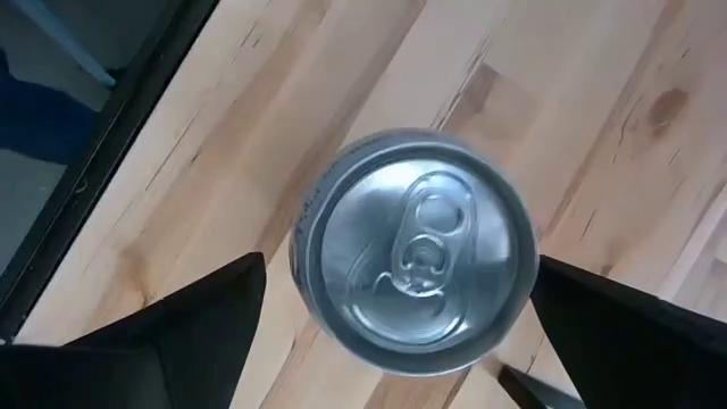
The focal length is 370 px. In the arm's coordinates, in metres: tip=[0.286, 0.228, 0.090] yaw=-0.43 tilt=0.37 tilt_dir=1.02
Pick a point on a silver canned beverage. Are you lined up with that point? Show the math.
Silver canned beverage: pixel (415, 251)
Spot straight below the gripper: (405, 266)
Error right in the image ≈ 0.000 m
Error up in the image ≈ 0.008 m
Image right, in the arm's axes = (cos(yaw), sin(yaw)) = (cos(-0.43), sin(-0.43)) = (0.909, -0.417)
Image up, in the arm's axes = (-sin(yaw), cos(yaw)) = (0.417, 0.909)
Move = error right × image right + error up × image up = 0.000 × (0.909, -0.417) + 0.008 × (0.417, 0.909) = (0.003, 0.007) m
Target = tip + move = (0.286, 0.228) + (0.003, 0.007) = (0.289, 0.235) m
Length of the move = √(0.003² + 0.007²) = 0.008 m
Lined up (within 0.02 m)? 0.008 < 0.02, so yes
